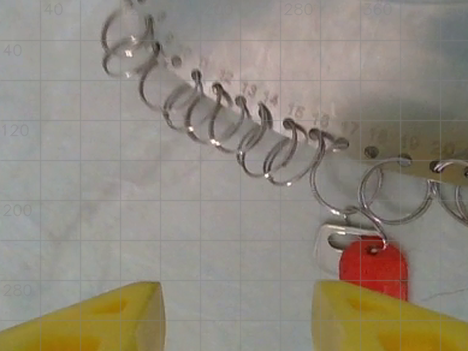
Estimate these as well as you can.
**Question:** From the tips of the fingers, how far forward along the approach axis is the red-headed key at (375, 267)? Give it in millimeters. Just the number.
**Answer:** 52

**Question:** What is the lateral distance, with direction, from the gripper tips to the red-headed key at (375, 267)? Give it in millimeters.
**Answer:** right: 47

